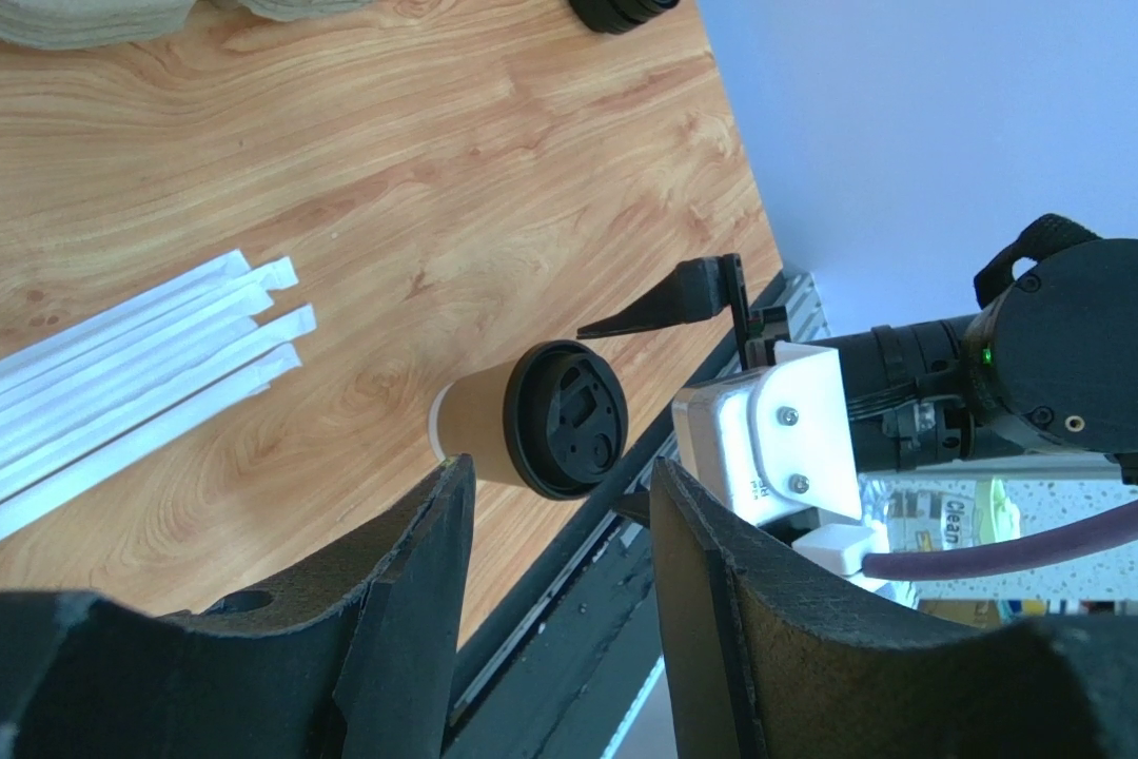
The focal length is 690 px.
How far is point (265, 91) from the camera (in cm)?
36.3
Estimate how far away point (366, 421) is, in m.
0.39
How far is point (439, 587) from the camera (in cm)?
10.5
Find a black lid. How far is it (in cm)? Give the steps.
Pixel: (567, 414)
Endpoints: (566, 341), (566, 499)
Size in pixels = 499 − 341 = 158 px
True size ≈ 8.7 cm
Distance from the camera = focal length × true size / size in pixels = 690 × 8.7 / 158 = 38.0 cm
